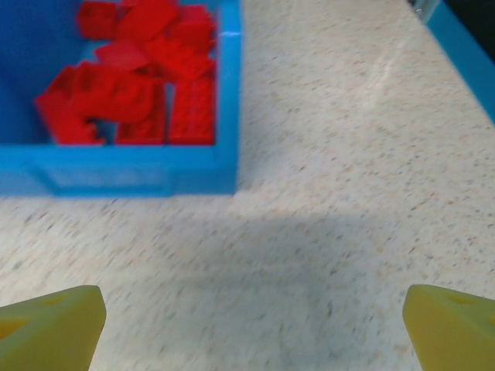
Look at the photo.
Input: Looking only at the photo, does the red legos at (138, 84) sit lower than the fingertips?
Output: No.
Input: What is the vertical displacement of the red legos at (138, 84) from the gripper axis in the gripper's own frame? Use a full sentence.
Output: In the gripper's frame, the red legos at (138, 84) sits relative to its pointing line, up or down, at 4.3 centimeters up.
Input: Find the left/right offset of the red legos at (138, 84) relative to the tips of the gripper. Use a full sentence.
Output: Laterally, the red legos at (138, 84) lies away from the gripper tips by 8.2 centimeters left.
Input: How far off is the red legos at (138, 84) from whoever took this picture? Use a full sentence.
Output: The z-distance from the camera to the red legos at (138, 84) is 21.9 centimeters.
